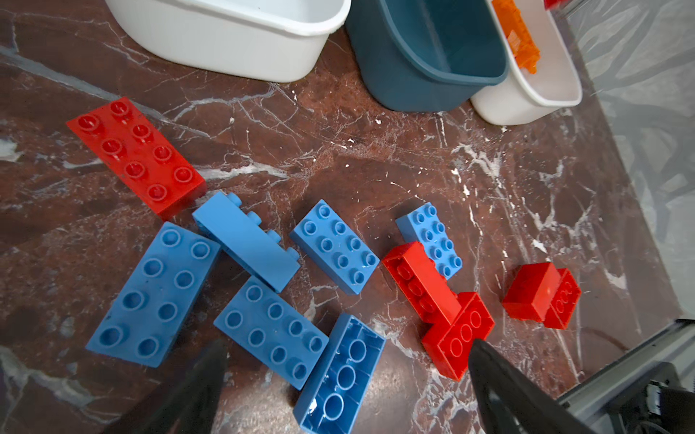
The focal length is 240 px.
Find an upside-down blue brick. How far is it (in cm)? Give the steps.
Pixel: (342, 371)
Edges: (315, 367), (366, 390)
Apparent size = sqrt((366 - 315)**2 + (390 - 367)**2) = 56 px
Real size ~ 3.6 cm
Depth = focal length * real size / apparent size = 240 * 3.6 / 56 = 15.4 cm
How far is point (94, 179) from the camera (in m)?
0.14
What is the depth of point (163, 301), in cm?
12.9
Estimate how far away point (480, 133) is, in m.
0.32
